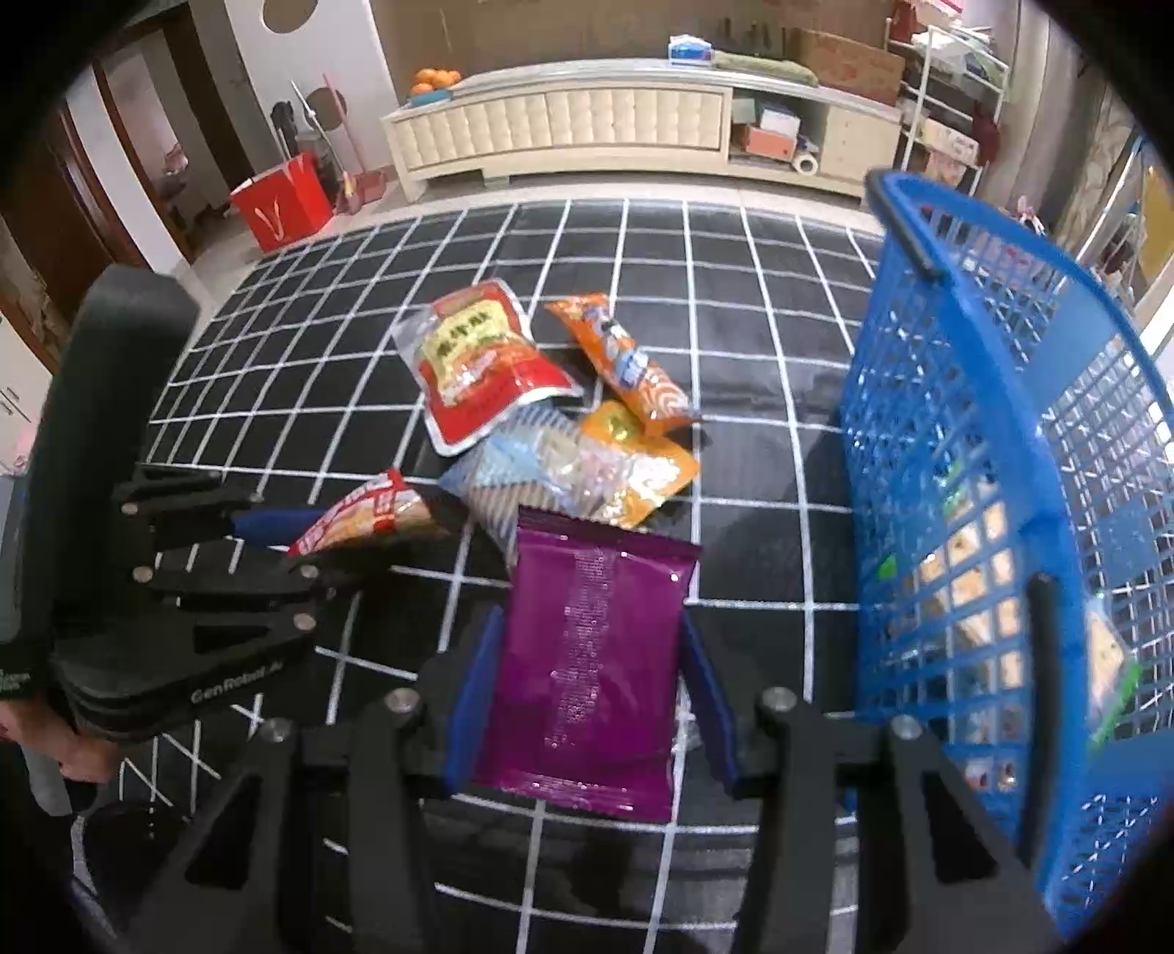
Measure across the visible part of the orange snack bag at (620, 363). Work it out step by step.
Actual size ≈ 2.4 cm
Edge pixels: (602, 378), (640, 348)
Size in pixels = √((640 - 602)² + (378 - 348)²) = 48 px
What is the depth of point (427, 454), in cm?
22.4
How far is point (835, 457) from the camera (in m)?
0.20
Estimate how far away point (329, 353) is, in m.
0.28
